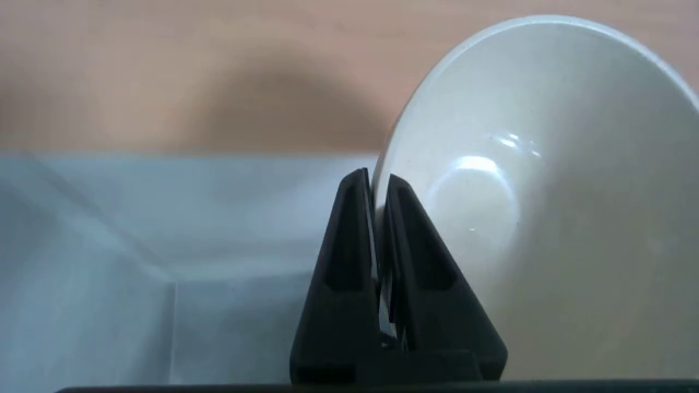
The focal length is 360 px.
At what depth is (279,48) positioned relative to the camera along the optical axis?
0.798 feet

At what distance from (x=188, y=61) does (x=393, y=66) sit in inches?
5.64

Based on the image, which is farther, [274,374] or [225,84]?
[274,374]

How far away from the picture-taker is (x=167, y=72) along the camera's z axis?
8.31 inches

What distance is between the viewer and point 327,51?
25.5 centimetres

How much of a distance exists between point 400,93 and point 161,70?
15.8 cm

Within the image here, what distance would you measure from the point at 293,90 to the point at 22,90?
0.143 meters

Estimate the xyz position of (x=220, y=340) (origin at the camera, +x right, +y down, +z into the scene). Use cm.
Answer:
(-30.1, 32.7, 83.0)

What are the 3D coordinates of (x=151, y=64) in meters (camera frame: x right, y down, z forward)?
(-0.117, -0.080, 0.210)

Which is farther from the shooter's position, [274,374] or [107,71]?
[274,374]

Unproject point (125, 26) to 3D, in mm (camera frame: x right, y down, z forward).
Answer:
(-135, -105, 214)

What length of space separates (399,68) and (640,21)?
1.130 ft

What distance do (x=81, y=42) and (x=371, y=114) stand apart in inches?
6.98

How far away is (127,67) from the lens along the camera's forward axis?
0.205 meters

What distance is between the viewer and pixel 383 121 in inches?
9.78

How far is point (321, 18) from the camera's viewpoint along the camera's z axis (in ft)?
0.872

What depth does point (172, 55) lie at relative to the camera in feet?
0.709

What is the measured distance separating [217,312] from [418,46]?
77.2cm

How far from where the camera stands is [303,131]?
226mm

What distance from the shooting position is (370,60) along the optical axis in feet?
0.869
